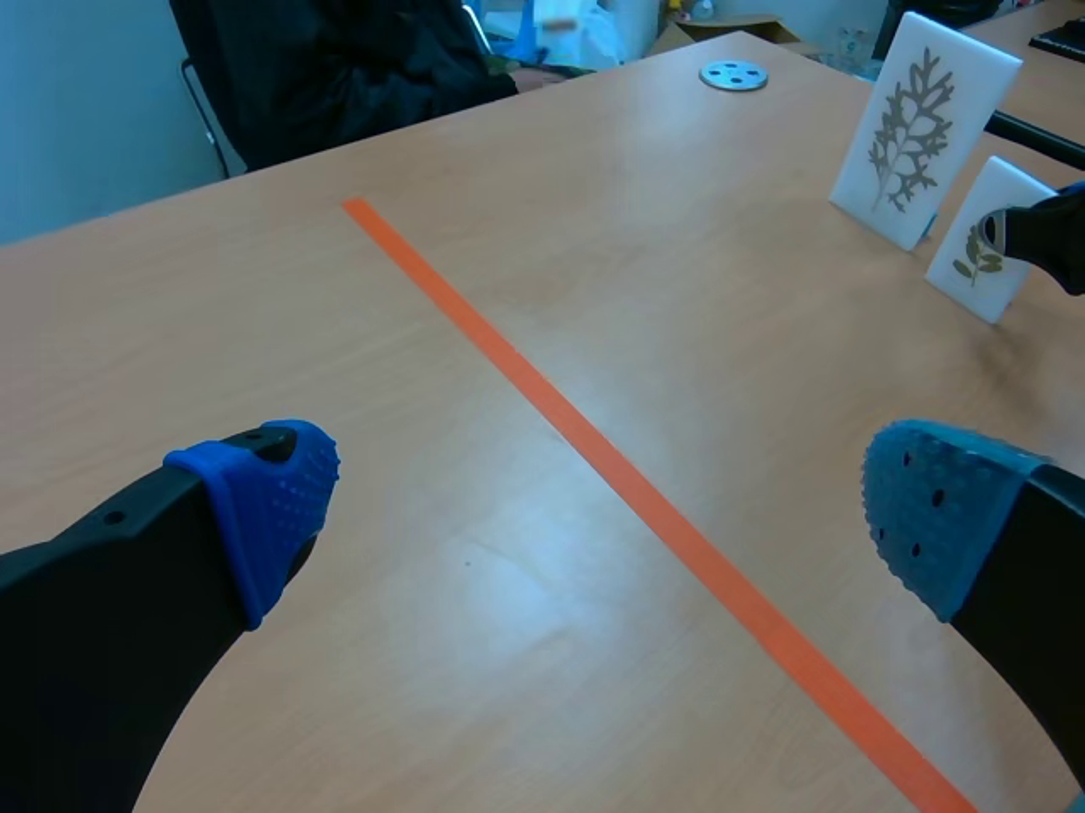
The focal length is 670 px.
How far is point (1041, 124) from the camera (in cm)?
63.4
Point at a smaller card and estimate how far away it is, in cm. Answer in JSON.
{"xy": [989, 292], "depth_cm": 44.8}
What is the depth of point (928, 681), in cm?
29.8
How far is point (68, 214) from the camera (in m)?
0.86
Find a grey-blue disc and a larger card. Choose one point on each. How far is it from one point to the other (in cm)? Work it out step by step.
Grey-blue disc: pixel (733, 73), depth ~ 68.0 cm
Larger card: pixel (919, 126), depth ~ 47.5 cm
Offset in the image plane ~ 16.4 cm
Depth offset = 68.0 - 47.5 = 20.5 cm
Distance = sqrt(offset in the image plane**2 + depth offset**2) = sqrt(16.4**2 + 20.5**2) = 26.3 cm
